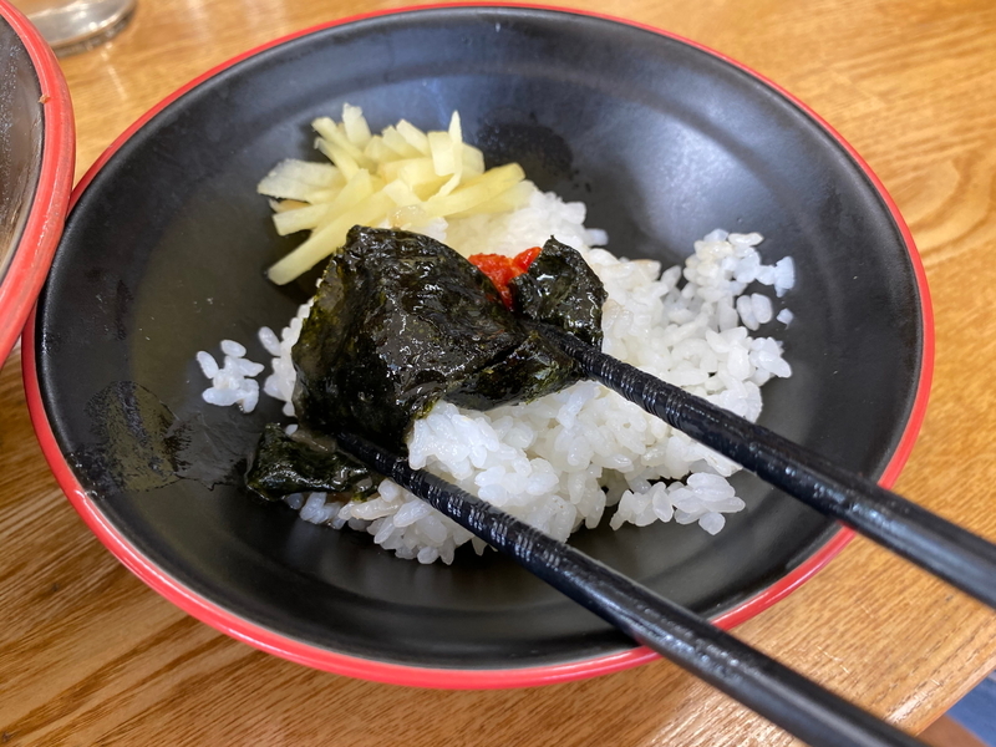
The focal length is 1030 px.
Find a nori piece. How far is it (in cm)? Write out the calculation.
Location: (418, 350)
Edge pixels: (247, 477), (585, 265)
Apparent span = √((585 - 247)² + (477 - 265)²) = 399 px
Actual span ≈ 7.0 cm
Distance = focal length × actual span / apparent span = 1030 × 7.0 / 399 = 18.1 cm
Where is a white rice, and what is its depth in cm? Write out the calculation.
Location: (587, 415)
Edge pixels: (288, 499), (791, 315)
Apparent span = √((791 - 288)² + (499 - 315)²) = 536 px
Actual span ≈ 10.0 cm
Distance = focal length × actual span / apparent span = 1030 × 10.0 / 536 = 19.2 cm
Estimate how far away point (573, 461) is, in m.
0.188
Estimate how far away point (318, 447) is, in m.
0.187
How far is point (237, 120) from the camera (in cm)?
21.7
